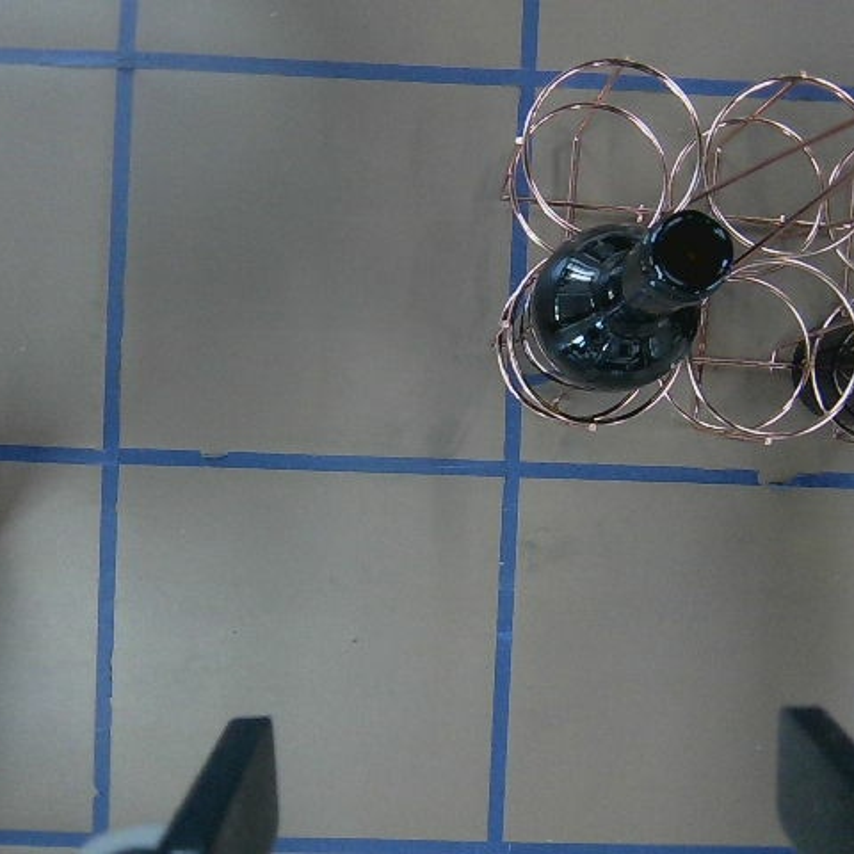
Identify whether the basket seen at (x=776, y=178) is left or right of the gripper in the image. right
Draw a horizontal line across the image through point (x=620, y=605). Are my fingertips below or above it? below
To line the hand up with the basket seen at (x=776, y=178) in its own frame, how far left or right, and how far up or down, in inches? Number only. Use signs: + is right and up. [7.2, 7.0]
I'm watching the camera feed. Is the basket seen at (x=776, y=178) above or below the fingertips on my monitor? above
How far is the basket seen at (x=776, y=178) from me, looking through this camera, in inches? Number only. 20.0
